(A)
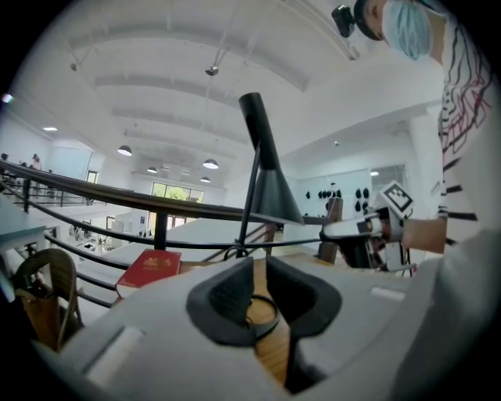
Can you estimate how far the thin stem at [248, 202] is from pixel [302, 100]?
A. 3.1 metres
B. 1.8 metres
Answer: A
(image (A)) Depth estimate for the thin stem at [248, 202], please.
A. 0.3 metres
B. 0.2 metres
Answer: B
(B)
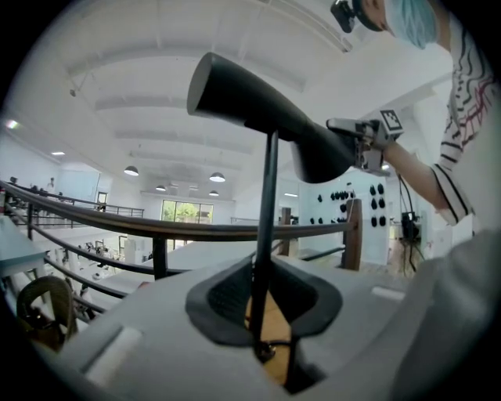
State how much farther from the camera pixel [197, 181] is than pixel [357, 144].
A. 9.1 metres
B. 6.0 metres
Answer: B
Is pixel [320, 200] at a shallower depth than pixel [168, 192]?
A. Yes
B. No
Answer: A
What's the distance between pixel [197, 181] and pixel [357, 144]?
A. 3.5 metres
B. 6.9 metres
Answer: B
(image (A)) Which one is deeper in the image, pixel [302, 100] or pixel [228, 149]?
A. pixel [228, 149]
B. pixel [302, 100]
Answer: A
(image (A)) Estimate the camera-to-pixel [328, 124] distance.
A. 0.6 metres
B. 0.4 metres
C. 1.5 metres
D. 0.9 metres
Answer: C
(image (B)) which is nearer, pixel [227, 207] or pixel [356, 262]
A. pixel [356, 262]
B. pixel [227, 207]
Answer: A
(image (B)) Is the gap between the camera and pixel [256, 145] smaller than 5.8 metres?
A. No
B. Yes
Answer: B
